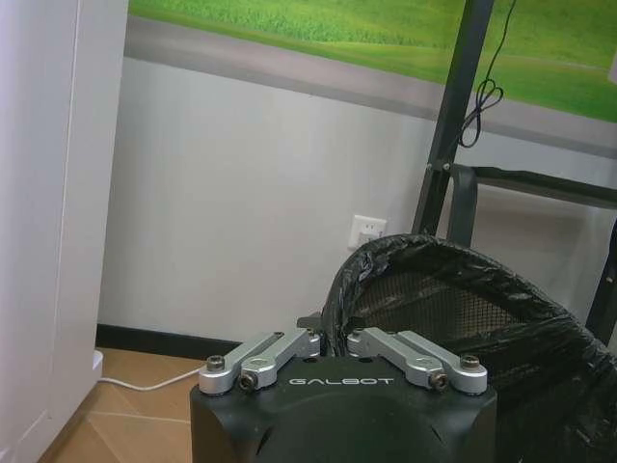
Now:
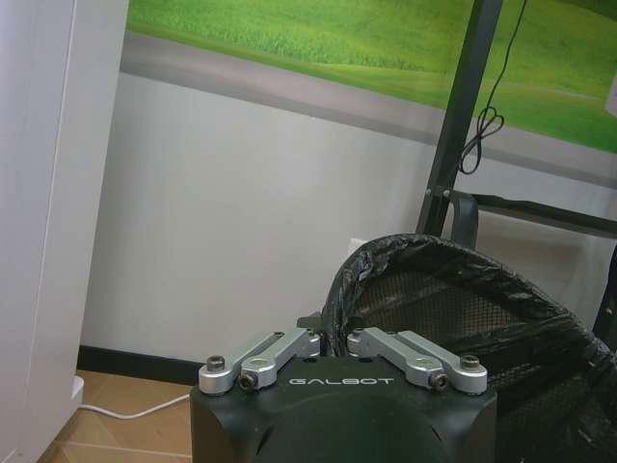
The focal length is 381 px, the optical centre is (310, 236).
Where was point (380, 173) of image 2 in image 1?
[381, 149]
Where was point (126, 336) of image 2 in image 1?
[140, 314]
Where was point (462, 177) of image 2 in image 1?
[462, 150]
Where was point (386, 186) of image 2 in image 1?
[387, 163]
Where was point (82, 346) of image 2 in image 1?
[100, 325]
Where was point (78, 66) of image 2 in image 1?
[86, 50]
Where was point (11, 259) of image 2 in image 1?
[34, 236]
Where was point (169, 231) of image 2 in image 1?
[177, 212]
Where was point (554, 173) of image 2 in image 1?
[555, 145]
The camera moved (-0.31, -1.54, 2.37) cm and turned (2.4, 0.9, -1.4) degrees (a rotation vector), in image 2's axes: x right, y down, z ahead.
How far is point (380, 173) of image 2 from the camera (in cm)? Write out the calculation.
In image 1: (381, 149)
Lens distortion: small
Corrected for the turn = (381, 149) rotated by (-2.4, -0.9, 1.4) degrees = (376, 168)
Parallax in y = 168 - 173 = -5 px, too small to triangulate
Depth ≈ 89.3 cm
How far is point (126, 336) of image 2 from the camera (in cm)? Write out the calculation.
In image 1: (140, 314)
Lens distortion: small
Corrected for the turn = (140, 314) rotated by (-2.4, -0.9, 1.4) degrees = (129, 327)
Parallax in y = 327 - 336 = -9 px, too small to triangulate
Depth ≈ 89.0 cm
